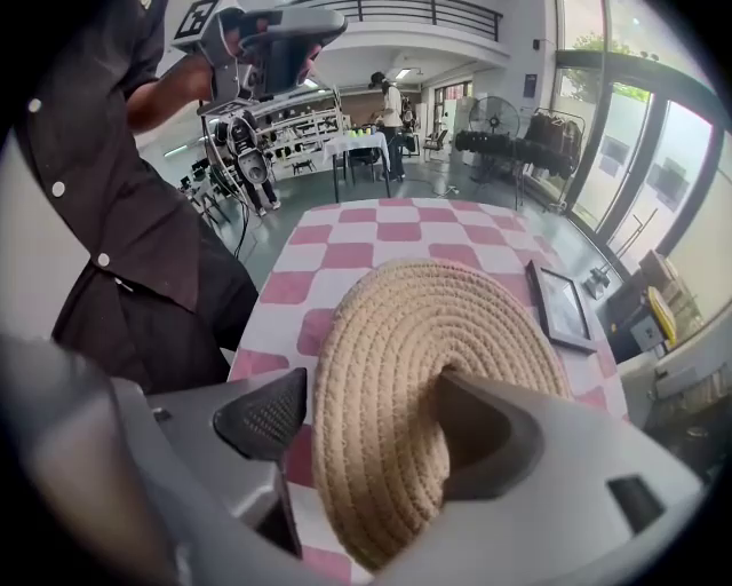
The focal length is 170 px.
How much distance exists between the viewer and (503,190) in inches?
89.96

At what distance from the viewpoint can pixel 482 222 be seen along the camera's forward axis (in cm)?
32.8

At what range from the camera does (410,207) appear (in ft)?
1.210

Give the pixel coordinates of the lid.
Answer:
(435, 332)

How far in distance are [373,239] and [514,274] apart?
0.248 meters

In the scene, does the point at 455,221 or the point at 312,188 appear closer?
the point at 455,221

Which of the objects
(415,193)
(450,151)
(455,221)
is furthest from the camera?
(450,151)

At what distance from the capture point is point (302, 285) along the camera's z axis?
0.812 ft

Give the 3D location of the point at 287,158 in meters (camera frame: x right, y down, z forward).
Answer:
(-1.994, -3.058, 3.224)

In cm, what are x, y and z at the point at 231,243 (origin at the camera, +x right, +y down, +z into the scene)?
(-186.4, -60.7, 186.4)

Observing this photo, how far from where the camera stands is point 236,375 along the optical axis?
0.167m

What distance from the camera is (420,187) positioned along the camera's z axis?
2.312 m

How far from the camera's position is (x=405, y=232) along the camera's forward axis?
0.309 meters

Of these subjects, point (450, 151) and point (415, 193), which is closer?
point (415, 193)

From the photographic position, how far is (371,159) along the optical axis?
96.08 inches

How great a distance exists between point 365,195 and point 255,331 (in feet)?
7.897

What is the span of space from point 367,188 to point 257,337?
2653 millimetres

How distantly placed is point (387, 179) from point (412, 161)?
2.422 m
